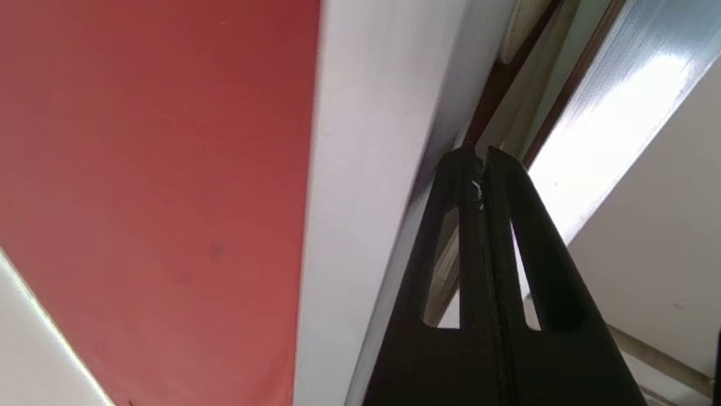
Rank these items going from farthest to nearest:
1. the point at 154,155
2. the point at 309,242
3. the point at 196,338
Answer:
1. the point at 196,338
2. the point at 154,155
3. the point at 309,242

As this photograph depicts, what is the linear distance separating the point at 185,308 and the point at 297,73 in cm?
15.9

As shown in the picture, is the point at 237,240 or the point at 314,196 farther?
the point at 237,240

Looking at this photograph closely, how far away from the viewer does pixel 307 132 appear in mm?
133

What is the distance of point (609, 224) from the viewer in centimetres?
99.2

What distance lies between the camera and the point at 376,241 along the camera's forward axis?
0.136 metres

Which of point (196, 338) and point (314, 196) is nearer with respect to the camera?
point (314, 196)

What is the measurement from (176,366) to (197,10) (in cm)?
23.0

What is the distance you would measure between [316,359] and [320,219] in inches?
3.07

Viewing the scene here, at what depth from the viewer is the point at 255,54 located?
4.98 inches

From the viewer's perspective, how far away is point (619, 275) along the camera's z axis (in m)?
1.064

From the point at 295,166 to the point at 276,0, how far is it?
0.044m

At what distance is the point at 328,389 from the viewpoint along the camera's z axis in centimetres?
21.6

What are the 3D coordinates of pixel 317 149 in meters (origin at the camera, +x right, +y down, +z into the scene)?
(-0.009, -0.012, 0.126)

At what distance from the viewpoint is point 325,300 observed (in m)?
0.168

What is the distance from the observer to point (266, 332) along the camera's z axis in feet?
0.721

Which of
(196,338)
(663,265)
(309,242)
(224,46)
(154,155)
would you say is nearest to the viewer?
(224,46)

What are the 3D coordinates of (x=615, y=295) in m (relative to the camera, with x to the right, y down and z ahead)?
(0.538, 0.196, 1.104)

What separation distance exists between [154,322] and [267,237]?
139 mm

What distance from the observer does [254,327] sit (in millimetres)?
223

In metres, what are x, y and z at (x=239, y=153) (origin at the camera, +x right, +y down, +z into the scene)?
(-0.032, -0.014, 0.154)

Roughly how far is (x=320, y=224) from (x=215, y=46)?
0.163ft

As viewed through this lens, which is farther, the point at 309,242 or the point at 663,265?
the point at 663,265
